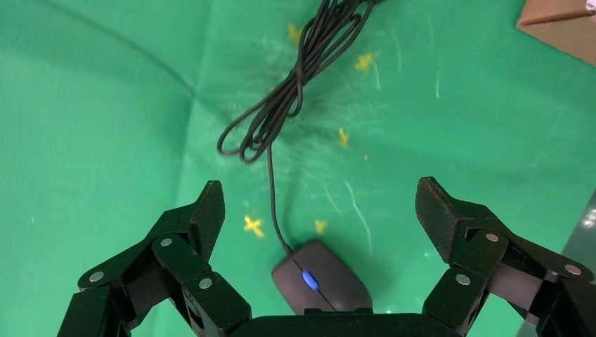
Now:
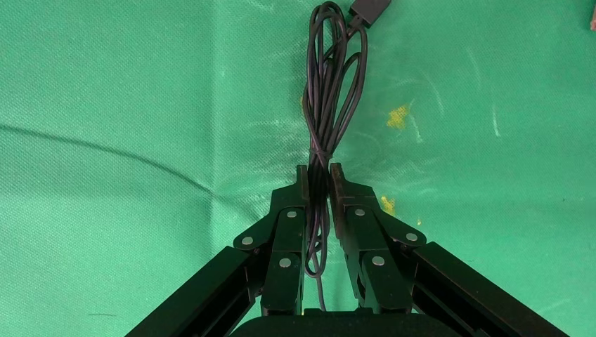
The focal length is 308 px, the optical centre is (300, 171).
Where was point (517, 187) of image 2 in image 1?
[444, 144]
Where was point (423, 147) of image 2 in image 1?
[380, 93]
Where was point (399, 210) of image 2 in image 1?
[351, 144]
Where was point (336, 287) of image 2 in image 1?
[288, 202]
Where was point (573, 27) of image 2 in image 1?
[505, 23]
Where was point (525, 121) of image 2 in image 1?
[459, 90]
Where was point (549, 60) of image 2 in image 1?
[485, 45]
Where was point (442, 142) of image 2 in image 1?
[395, 92]
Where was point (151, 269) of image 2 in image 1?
[125, 155]
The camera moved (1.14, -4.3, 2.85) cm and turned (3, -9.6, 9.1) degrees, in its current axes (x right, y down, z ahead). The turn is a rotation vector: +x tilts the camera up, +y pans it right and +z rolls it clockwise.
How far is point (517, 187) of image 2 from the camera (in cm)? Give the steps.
In image 1: (444, 144)
Lens distortion: small
Corrected for the turn = (444, 144) rotated by (-3, 9.6, -9.1) degrees = (506, 129)
Parallax in y = 129 − 187 = -58 px
Pixels from centre = 129 − 171 = -42 px
Depth = (focal length × move down − pixels from centre × move ahead) / parallax = (308 × (-4.3) − (-42) × 2.85) / (-58) = (-1324.4 − (-119.7)) / (-58) = -1204.7 / (-58) = 20.8 cm
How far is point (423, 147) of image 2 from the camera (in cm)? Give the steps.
In image 1: (380, 93)
Lens distortion: small
Corrected for the turn = (380, 93) rotated by (-3, 9.6, -9.1) degrees = (423, 90)
Parallax in y = 90 − 147 = -57 px
Pixels from centre = 90 − 171 = -81 px
Depth = (focal length × move down − pixels from centre × move ahead) / parallax = (308 × (-4.3) − (-81) × 2.85) / (-57) = (-1324.4 − (-230.85)) / (-57) = -1093.55 / (-57) = 19.2 cm
